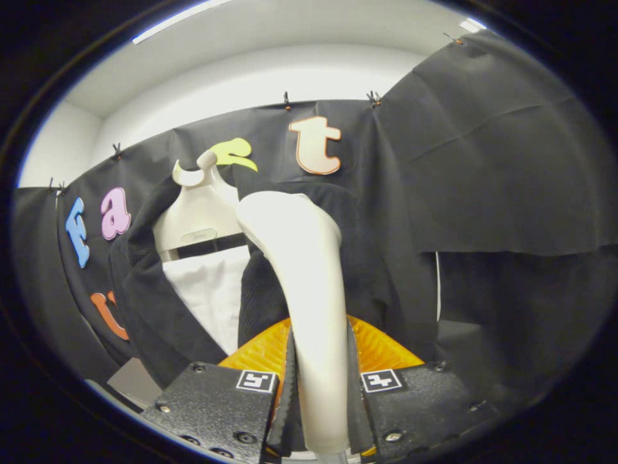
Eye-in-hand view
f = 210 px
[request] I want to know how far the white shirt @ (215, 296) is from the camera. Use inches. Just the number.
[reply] 8.1
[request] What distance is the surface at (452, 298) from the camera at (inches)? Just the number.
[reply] 24.8
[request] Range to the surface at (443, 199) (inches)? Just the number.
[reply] 20.5
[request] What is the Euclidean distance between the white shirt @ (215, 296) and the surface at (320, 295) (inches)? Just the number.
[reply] 6.0
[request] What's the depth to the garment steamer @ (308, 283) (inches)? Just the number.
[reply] 4.6
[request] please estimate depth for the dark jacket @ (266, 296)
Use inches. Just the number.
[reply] 7.4
